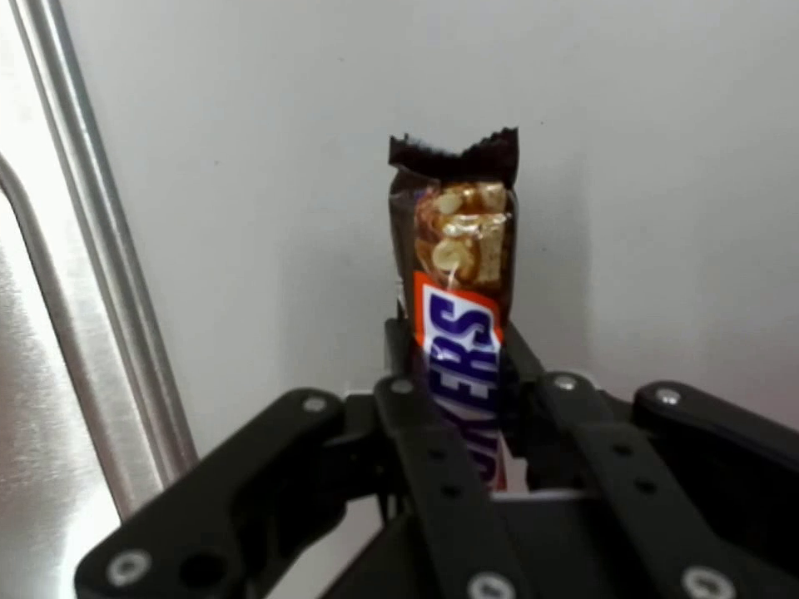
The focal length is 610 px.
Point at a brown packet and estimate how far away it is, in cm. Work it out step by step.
Location: (454, 205)
Endpoints: (403, 309), (509, 309)
Size in pixels = 509 - 403 = 106 px
Real size: about 2.5 cm
Depth = focal length * real size / size in pixels = 610 * 2.5 / 106 = 14.4 cm
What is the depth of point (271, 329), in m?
0.211
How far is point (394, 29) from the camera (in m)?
0.184
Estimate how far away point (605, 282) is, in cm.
20.8
